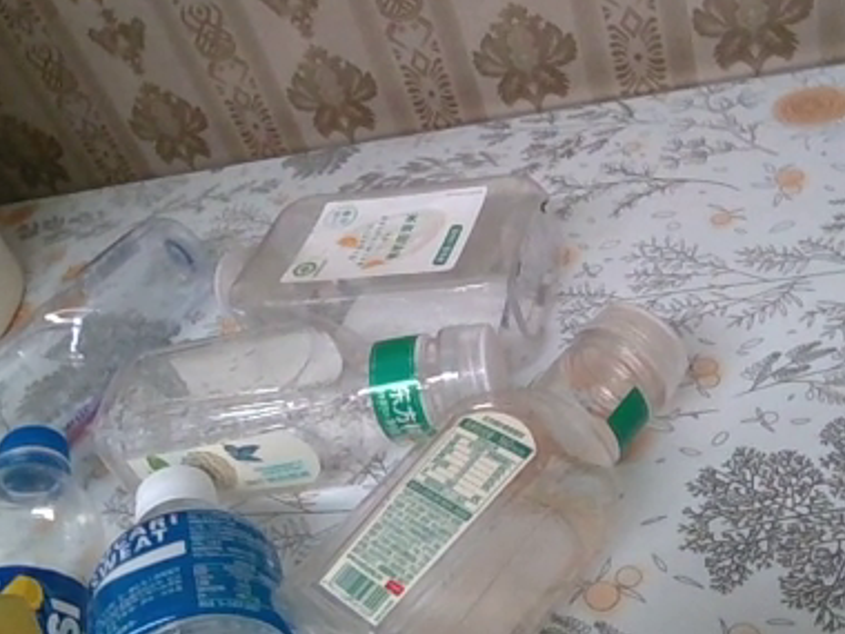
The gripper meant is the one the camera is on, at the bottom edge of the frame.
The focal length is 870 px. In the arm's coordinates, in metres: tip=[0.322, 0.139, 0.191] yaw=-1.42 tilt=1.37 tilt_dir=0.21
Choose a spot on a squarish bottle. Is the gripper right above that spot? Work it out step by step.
Squarish bottle: pixel (425, 595)
Going straight down, the gripper lands: below the picture
Error right in the picture ≈ -0.050 m
Error up in the picture ≈ 0.091 m
Picture right, in the arm's axes = (cos(yaw), sin(yaw)) = (cos(-1.42), sin(-1.42)) = (0.150, -0.989)
Picture up, in the arm's axes = (-sin(yaw), cos(yaw)) = (0.989, 0.150)
Move = error right · picture right + error up · picture up = -0.050 · (0.150, -0.989) + 0.091 · (0.989, 0.150) = (0.082, 0.063) m
Target = tip + move = (0.322, 0.139) + (0.082, 0.063) = (0.404, 0.202) m
Distance to move = √(0.082² + 0.063²) = 0.103 m
Lined up (within 0.02 m)? 0.103 ≥ 0.02, so no
